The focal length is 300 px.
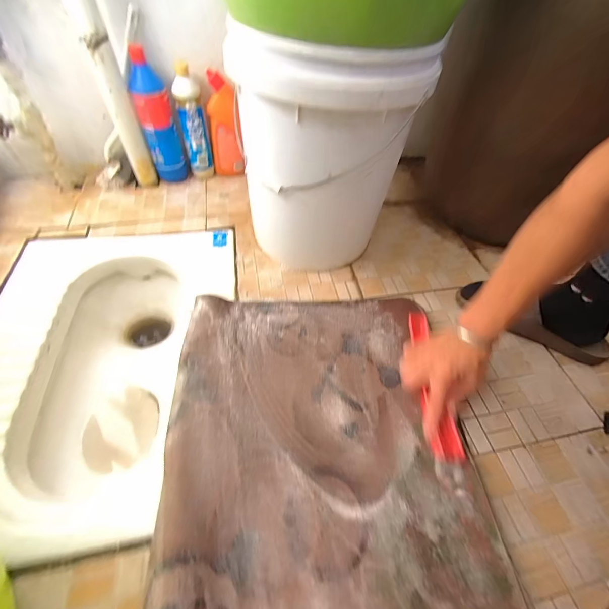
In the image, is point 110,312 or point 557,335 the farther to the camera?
point 110,312

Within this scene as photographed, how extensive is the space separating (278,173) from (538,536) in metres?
0.580

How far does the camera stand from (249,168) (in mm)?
470

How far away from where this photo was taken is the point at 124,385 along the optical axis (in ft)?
1.788

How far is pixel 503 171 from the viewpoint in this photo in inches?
19.77

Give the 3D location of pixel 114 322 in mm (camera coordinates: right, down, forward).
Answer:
(-412, 39, 651)

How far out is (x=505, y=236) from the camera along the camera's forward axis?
62.3 centimetres

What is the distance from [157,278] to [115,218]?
16.5cm

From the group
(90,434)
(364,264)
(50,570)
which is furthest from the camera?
(364,264)

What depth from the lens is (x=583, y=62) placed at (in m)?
0.352

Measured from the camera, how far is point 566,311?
0.471 metres

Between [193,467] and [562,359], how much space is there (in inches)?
23.74

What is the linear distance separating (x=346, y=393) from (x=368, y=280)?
248mm

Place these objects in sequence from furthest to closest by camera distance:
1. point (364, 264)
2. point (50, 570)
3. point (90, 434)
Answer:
1. point (364, 264)
2. point (90, 434)
3. point (50, 570)

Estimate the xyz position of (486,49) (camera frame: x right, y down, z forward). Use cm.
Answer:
(24.0, -33.8, 39.7)

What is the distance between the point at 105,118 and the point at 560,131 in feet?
2.798

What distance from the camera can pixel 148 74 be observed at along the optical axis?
1.926 ft

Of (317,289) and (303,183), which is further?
(317,289)

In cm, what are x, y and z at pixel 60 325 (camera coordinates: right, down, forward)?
(-41.6, 3.7, 51.2)

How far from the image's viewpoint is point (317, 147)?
15.53 inches

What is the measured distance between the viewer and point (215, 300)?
0.516 meters

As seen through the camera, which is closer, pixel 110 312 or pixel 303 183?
pixel 303 183

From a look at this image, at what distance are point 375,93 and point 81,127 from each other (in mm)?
679
